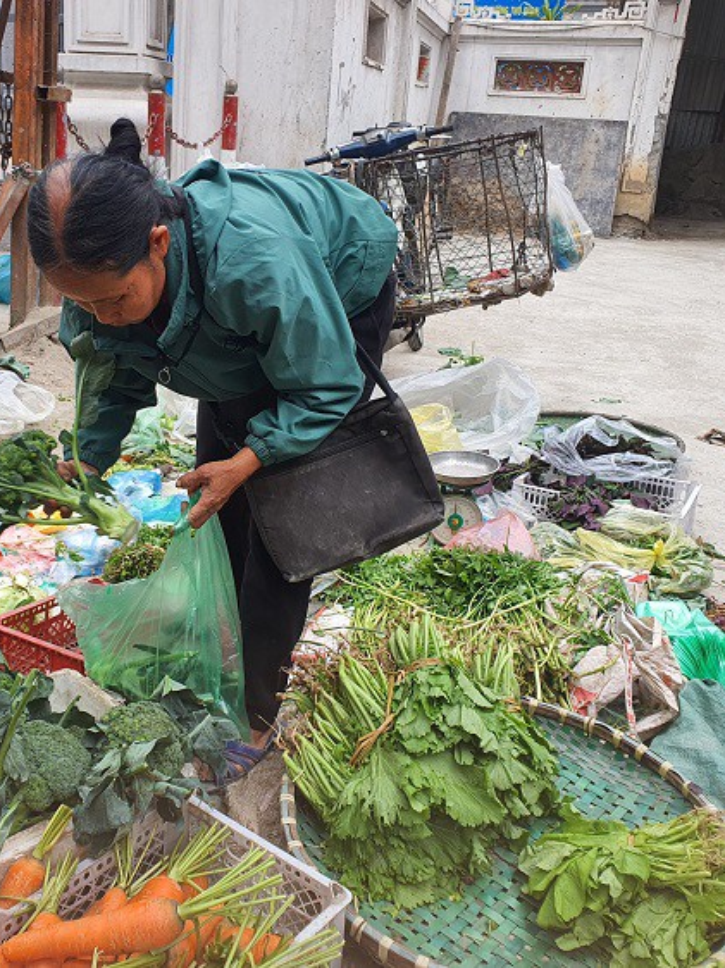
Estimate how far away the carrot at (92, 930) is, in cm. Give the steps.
Edges: (8, 961), (180, 918)
True size ≈ 31.5 cm
Size in the image = √((180 - 8)² + (961 - 918)²) = 177 px
Focal length ≈ 940 px
Depth = focal length · true size / size in the image = 940 · 31.5 / 177 = 167.3 cm
